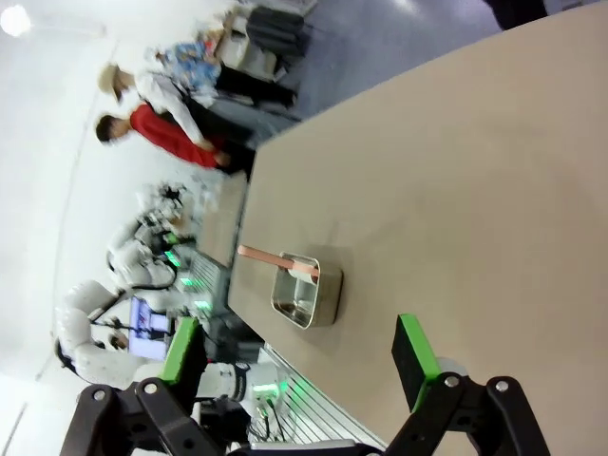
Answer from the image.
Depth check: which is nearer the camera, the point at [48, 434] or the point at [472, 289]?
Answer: point at [472, 289]
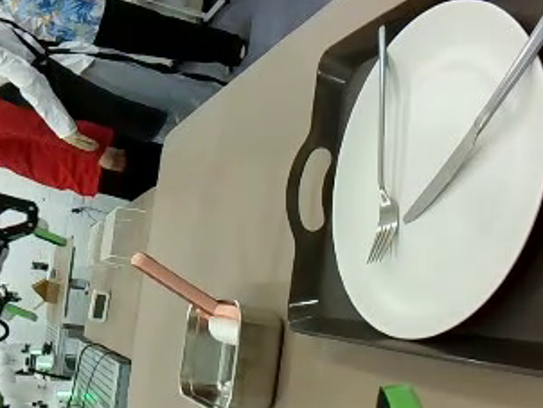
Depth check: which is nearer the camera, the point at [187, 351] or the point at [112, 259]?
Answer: point at [187, 351]
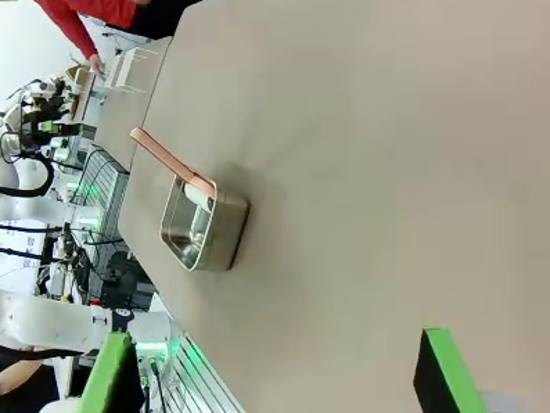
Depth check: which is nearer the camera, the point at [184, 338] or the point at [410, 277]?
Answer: point at [410, 277]
